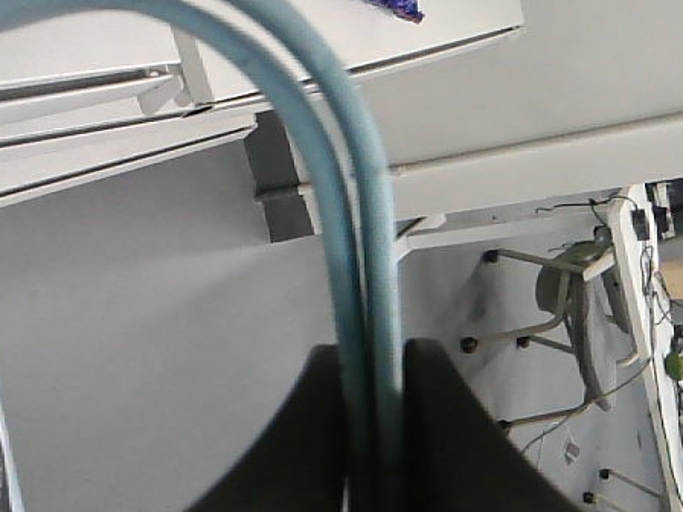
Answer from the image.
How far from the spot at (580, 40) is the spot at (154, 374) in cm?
About 93 cm.
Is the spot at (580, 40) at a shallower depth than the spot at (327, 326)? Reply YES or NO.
YES.
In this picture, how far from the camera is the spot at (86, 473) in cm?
About 121 cm.
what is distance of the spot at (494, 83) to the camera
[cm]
About 134 cm.
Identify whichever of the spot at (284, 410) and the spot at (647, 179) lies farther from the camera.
The spot at (647, 179).
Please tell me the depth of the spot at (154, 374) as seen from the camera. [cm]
About 135 cm.
